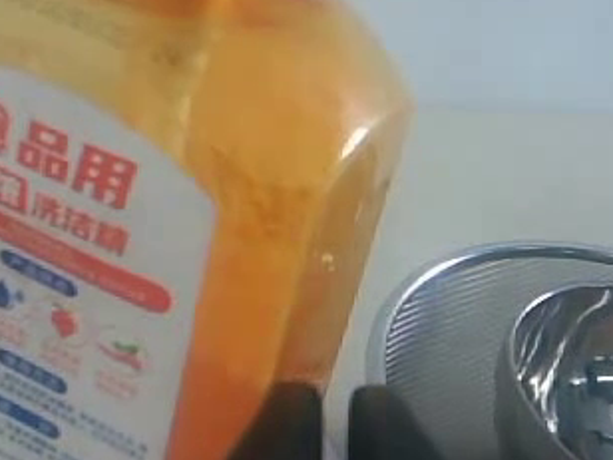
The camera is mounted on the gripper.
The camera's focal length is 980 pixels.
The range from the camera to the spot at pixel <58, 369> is 19.4 cm.
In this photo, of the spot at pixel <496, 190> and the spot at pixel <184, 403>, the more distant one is the spot at pixel <496, 190>.
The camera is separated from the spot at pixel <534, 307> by 36.9 cm.
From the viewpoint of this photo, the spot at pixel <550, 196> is 61.2 cm away.
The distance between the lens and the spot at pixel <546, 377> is 36.5 cm.
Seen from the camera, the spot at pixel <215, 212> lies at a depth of 16.7 cm.
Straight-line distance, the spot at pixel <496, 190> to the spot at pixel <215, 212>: 45.7 cm.
